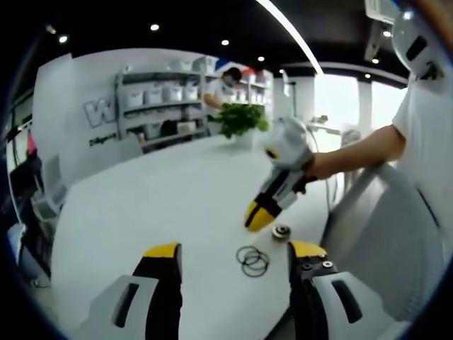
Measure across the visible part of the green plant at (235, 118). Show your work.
Physical size ~ 29.9 cm
Opposite edges: (218, 122), (264, 113)
Size in pixels = sqrt((264 - 218)**2 + (122 - 113)**2) = 47 px
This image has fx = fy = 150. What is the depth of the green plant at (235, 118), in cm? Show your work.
Depth = focal length * physical size / size in pixels = 150 * 29.9 / 47 = 95.4 cm
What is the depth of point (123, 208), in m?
0.388
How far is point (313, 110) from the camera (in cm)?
411.7
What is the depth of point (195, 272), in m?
0.217
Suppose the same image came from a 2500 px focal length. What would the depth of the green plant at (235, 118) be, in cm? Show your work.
Depth = focal length * physical size / size in pixels = 2500 * 29.9 / 47 = 1590.4 cm
